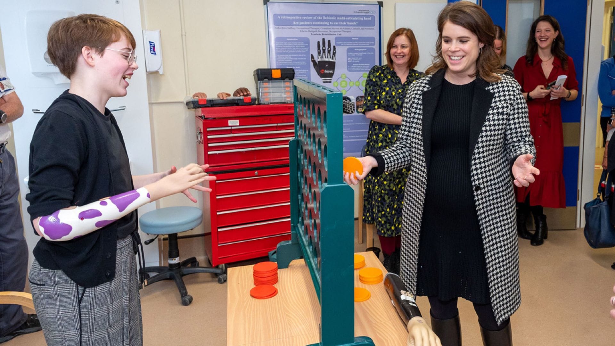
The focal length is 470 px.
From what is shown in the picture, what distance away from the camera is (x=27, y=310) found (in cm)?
304

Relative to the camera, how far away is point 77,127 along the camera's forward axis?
1225mm

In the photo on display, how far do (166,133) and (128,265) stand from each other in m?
2.60

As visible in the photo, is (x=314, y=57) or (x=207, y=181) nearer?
(x=207, y=181)

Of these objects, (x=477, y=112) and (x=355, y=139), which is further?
(x=355, y=139)

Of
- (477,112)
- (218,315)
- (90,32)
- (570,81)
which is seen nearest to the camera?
(90,32)

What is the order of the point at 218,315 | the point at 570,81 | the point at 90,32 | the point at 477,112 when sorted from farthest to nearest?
the point at 570,81 → the point at 218,315 → the point at 477,112 → the point at 90,32

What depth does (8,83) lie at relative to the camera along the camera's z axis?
2.55 m

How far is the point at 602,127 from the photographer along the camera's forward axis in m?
3.91

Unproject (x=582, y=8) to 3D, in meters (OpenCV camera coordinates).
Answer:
(2.30, -1.38, 3.95)

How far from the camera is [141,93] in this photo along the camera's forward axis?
3357 millimetres

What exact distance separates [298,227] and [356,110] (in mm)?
2741

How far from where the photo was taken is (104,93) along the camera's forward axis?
1.38 m

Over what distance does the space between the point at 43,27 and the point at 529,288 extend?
3.59 metres

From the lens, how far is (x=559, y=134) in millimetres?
3881

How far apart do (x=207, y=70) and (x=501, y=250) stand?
115 inches

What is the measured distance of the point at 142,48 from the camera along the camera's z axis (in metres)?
3.39

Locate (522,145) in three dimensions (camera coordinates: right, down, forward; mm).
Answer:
(733, -92, 1606)

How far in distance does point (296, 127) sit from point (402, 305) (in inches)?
27.0

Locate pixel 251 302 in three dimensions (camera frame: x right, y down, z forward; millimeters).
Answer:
(-171, 394, 1433)

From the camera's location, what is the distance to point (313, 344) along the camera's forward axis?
3.71ft

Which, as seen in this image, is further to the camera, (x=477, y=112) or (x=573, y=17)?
(x=573, y=17)

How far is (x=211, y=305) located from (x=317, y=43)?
2.38 m
